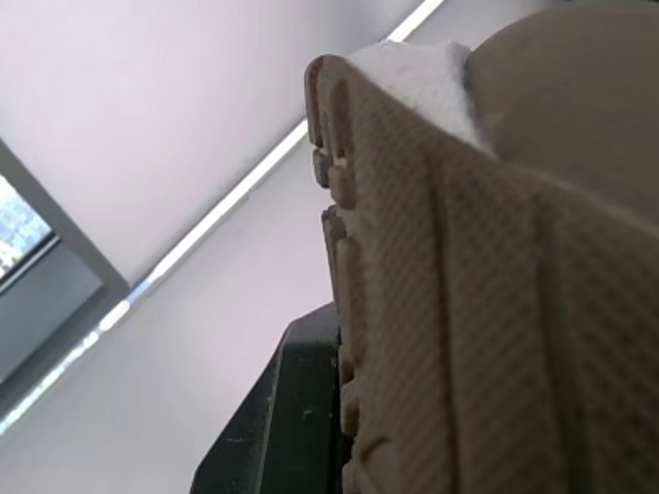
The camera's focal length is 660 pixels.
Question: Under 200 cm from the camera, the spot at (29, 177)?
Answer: Yes.

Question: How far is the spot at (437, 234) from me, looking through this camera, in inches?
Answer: Somewhere near 2.2 in.

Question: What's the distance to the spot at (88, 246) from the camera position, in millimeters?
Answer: 1070 mm or so.

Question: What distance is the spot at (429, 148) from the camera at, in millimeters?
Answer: Roughly 58 mm from the viewpoint.

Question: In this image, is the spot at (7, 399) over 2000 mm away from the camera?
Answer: No.

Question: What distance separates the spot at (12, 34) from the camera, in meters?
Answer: Somewhere near 0.868 m.

